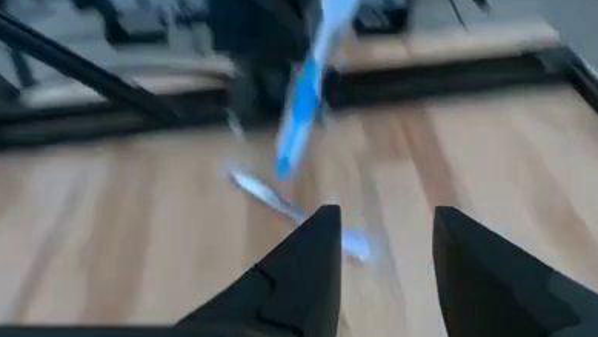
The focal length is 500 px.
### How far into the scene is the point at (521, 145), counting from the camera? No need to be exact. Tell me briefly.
Approximately 0.52 meters.

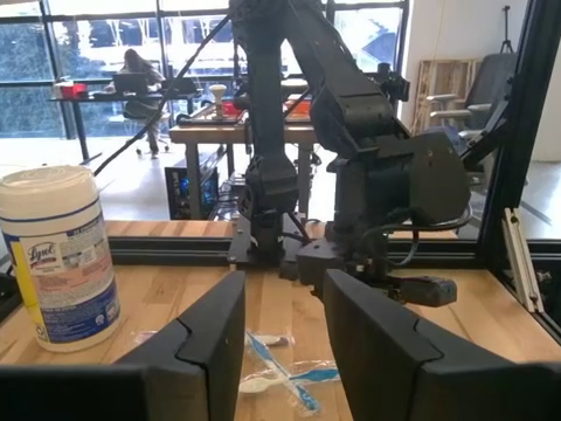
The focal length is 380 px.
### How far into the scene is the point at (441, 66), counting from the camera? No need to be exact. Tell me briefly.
Approximately 4.09 meters.

